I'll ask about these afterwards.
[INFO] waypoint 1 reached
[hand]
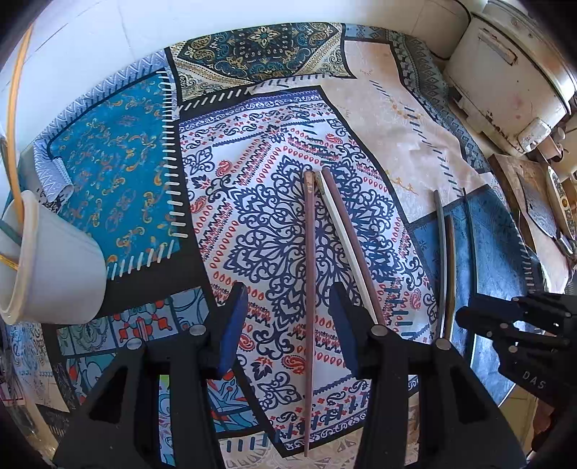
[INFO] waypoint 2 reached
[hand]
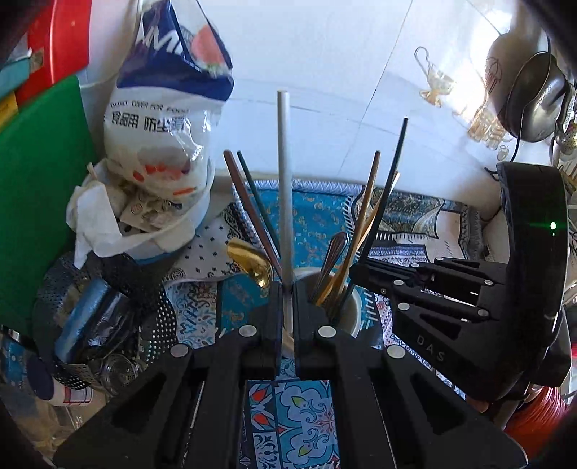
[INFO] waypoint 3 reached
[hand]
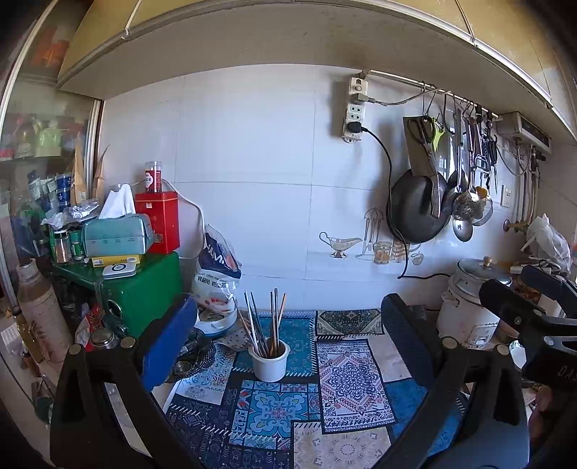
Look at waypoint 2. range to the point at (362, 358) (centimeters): 6.4
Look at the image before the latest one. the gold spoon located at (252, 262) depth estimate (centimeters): 17.4
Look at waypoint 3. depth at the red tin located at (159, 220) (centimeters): 59.1
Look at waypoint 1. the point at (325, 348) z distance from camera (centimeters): 14.1
